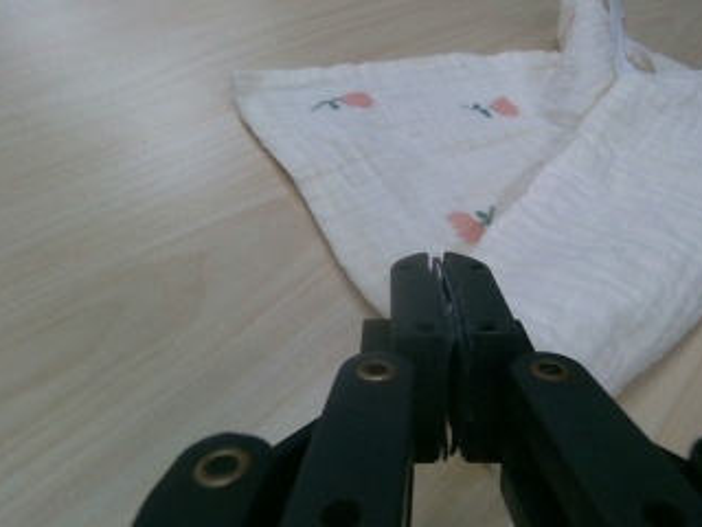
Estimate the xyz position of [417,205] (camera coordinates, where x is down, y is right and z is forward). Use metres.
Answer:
(-0.024, 0.027, 0.192)

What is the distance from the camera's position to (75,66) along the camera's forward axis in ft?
0.791

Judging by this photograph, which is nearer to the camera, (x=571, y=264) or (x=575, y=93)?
(x=571, y=264)

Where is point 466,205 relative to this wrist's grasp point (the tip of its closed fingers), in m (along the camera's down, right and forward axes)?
(-0.031, 0.028, 0.081)

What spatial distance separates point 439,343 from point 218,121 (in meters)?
0.178

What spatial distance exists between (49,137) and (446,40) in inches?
8.39

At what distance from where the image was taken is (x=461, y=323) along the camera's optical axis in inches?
3.25

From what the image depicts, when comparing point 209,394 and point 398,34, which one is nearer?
point 209,394

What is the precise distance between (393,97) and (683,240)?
5.75 inches

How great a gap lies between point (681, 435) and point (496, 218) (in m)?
0.097

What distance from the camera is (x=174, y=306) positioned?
0.161 metres

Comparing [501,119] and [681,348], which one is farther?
[501,119]

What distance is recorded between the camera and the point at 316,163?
0.206 m

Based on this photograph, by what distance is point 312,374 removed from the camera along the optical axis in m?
0.149

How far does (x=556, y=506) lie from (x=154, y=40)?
0.281 m

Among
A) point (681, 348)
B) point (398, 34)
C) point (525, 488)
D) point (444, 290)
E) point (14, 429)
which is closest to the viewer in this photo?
point (525, 488)

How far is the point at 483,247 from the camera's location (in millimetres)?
173

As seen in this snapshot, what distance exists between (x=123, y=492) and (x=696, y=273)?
20.0cm

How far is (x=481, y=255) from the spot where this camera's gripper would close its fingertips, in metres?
0.065

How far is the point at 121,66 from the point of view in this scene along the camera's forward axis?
0.796 ft

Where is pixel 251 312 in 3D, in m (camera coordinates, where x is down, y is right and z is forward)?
(0.016, -0.033, 0.161)

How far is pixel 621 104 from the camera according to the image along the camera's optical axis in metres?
0.226

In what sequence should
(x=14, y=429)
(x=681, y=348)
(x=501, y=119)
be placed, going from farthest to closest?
(x=501, y=119) → (x=681, y=348) → (x=14, y=429)

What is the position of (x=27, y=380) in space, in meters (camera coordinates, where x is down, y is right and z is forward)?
(0.034, -0.093, 0.144)

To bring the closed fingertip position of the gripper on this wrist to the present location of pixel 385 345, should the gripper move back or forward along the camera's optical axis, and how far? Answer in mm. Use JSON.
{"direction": "back", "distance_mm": 25}

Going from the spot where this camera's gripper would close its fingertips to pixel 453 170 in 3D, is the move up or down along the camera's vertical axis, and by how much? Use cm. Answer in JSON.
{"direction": "up", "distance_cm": 4.8}

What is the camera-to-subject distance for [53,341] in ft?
0.499
